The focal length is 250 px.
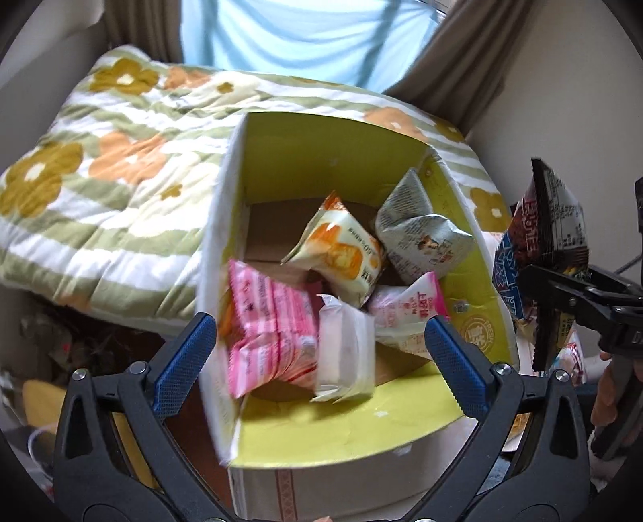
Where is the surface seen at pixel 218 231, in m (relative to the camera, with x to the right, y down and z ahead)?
(-0.074, -0.011, 0.168)

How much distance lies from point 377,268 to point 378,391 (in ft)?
0.437

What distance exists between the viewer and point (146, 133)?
560mm

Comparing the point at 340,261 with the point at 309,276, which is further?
the point at 309,276

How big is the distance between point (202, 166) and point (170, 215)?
17.1cm

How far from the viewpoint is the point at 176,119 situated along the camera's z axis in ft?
2.087

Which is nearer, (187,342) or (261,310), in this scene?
(187,342)

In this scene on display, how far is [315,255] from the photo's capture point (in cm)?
23.3

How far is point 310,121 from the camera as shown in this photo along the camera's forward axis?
254 millimetres

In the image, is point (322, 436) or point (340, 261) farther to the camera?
point (340, 261)

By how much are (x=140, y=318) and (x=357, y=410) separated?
428mm

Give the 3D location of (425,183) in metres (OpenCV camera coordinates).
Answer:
(0.139, -0.084, 0.300)

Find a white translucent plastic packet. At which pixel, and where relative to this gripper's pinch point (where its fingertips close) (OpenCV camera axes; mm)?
[346,349], offset (22, 52, 65)

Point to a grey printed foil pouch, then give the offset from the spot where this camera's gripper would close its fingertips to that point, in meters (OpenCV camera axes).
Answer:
(418, 237), offset (0.102, -0.045, 0.112)

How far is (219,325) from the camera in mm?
151

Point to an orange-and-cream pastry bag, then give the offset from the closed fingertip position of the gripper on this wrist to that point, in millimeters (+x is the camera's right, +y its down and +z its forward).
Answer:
(342, 253), offset (21, -28, 108)

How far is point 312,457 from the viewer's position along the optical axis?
0.104m

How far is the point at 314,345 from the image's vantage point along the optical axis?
0.193 m

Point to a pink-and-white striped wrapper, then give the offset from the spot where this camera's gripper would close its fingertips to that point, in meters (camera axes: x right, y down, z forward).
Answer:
(269, 333), offset (-0.038, 0.030, 0.044)

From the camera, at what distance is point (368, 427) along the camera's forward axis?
14.3 cm

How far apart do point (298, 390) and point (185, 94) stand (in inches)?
38.18
